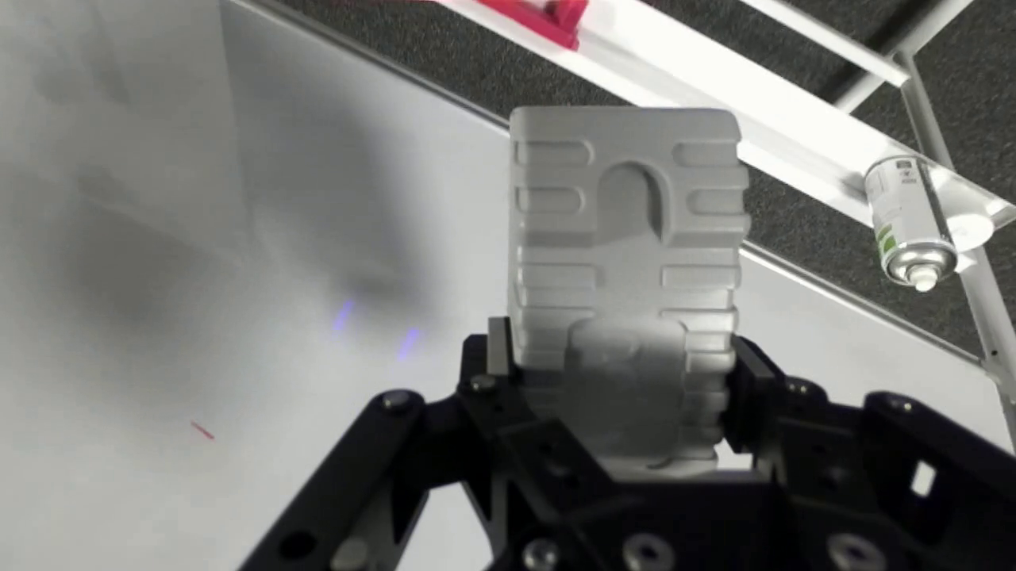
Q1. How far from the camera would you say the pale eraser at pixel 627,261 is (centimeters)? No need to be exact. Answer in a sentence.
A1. The pale eraser at pixel 627,261 sits 13 cm from the camera.

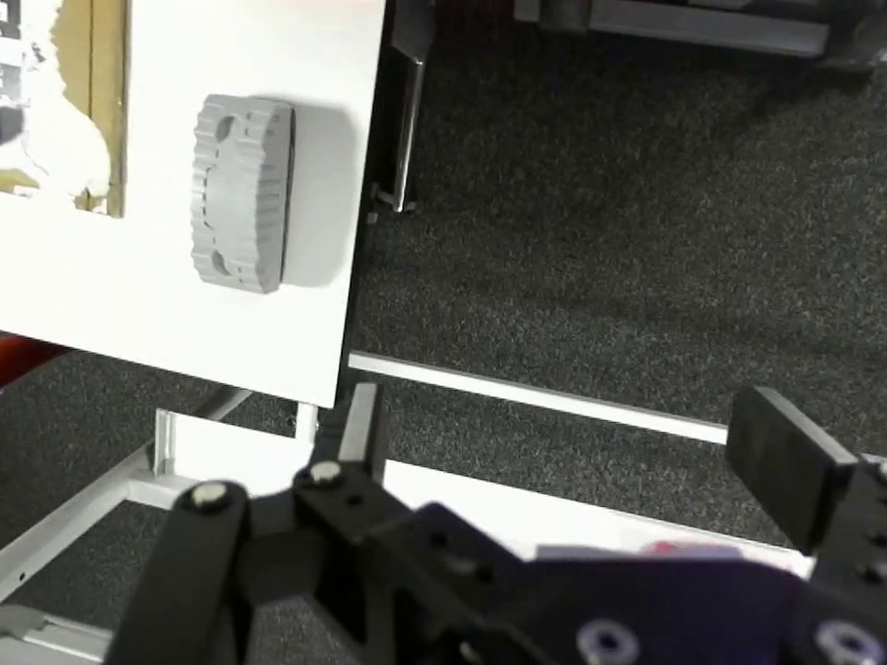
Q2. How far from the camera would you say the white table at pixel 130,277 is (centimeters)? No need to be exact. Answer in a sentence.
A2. The white table at pixel 130,277 sits 53 cm from the camera.

